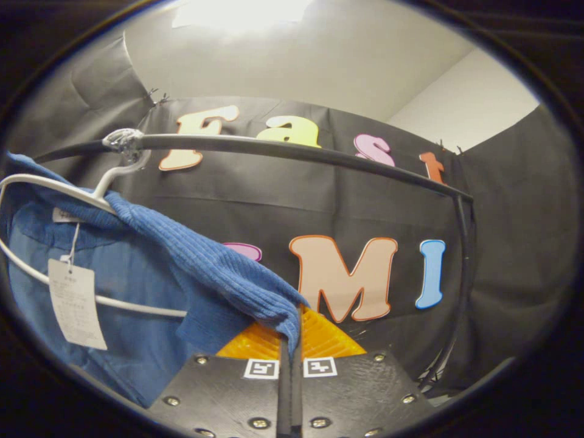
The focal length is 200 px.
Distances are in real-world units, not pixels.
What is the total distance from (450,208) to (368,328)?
0.702 m

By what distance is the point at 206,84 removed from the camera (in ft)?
4.274

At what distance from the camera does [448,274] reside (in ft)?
1.860

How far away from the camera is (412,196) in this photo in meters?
0.652

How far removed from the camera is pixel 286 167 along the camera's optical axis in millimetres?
600

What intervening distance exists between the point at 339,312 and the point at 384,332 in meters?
0.200

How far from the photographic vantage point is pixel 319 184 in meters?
0.591

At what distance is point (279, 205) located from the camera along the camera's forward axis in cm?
54.1

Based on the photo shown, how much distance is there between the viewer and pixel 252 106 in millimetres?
709

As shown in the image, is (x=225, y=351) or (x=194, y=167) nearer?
(x=225, y=351)

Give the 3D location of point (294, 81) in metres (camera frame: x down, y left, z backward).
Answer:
(-1.555, -0.027, -1.487)

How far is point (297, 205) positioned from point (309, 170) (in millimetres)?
150

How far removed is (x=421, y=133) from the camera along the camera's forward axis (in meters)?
1.485

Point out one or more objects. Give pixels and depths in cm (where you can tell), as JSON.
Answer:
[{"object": "rail", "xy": [288, 151], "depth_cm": 17.5}, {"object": "hanger", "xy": [50, 181]}, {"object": "white paper tag", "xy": [75, 307]}, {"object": "jacket", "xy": [185, 261], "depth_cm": 11.3}]

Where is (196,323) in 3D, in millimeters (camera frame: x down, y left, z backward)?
(94, 76, -120)

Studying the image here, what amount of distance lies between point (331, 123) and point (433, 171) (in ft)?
1.882

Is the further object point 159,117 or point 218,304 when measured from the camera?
point 159,117
